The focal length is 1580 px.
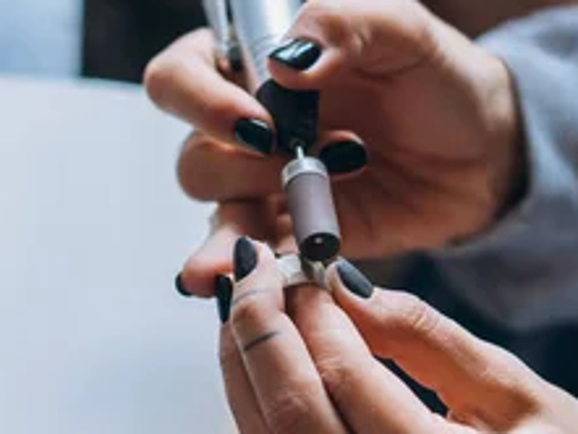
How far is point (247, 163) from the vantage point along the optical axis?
61 cm

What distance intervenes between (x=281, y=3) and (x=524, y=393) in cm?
17

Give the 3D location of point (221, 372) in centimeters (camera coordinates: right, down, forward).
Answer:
(-3, 6, 59)

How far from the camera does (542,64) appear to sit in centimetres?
70

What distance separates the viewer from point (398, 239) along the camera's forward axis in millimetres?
681

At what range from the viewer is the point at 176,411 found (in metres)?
0.59

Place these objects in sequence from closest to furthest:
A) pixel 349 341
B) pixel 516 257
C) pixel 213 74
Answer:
pixel 349 341, pixel 213 74, pixel 516 257

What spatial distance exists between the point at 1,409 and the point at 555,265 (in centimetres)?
27

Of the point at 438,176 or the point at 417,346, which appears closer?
the point at 417,346

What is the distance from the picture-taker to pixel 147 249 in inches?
25.0

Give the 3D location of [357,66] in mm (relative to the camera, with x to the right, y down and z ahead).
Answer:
(27, -60, 629)

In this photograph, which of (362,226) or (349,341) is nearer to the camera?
(349,341)

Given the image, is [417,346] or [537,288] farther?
[537,288]

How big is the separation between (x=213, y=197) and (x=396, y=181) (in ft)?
0.31

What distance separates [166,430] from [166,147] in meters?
0.14

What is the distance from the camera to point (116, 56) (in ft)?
2.74

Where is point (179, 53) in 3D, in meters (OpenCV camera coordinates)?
(-0.04, -0.06, 0.62)

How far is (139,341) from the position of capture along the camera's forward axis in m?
0.60

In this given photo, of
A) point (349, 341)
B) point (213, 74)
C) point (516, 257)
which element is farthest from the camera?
point (516, 257)

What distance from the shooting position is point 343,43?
60cm

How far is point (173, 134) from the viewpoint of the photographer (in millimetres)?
669

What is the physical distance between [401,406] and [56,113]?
232 mm

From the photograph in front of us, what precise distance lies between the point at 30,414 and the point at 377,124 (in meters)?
0.20
